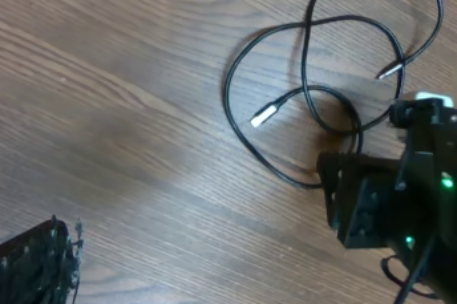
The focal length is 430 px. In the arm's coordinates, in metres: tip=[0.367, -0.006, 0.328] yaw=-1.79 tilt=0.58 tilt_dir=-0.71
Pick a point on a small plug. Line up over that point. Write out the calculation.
Small plug: pixel (265, 113)
Where the gripper would land: (180, 143)
Gap right in the image ≈ 0.082 m
Gap up in the image ≈ 0.031 m
Image right, in the arm's axes = (cos(yaw), sin(yaw)) = (cos(-1.79), sin(-1.79)) = (-0.217, -0.976)
Image up, in the arm's axes = (-sin(yaw), cos(yaw)) = (0.976, -0.217)
Move = gap right · image right + gap up · image up = 0.082 · (-0.217, -0.976) + 0.031 · (0.976, -0.217) = (0.012, -0.087) m
New position = tip + move = (0.367, -0.006) + (0.012, -0.087) = (0.379, -0.093) m
Distance to move = √(0.012² + (-0.087)²) = 0.088 m
Lined up before moving (within 0.02 m)? 0.088 ≥ 0.02, so no
